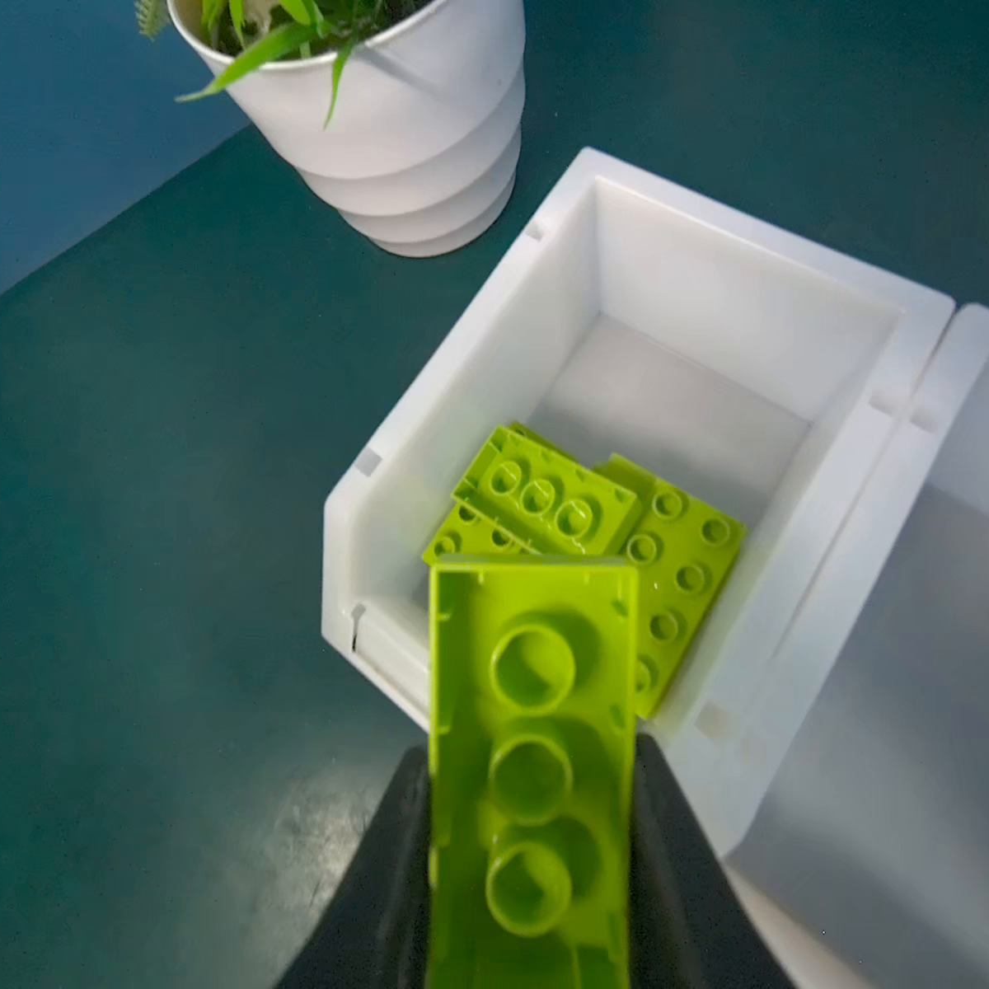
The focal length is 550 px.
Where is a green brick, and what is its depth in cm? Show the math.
Pixel: (532, 620)
Opposite edges: (431, 771), (631, 773)
Size in pixels = √((631 − 431)² + (773 − 771)²) = 200 px
Real size ≈ 2.7 cm
Distance = focal length × real size ÷ size in pixels = 550 × 2.7 ÷ 200 = 7.4 cm
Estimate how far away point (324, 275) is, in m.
0.294
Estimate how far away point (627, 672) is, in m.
0.077
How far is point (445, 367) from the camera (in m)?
0.172
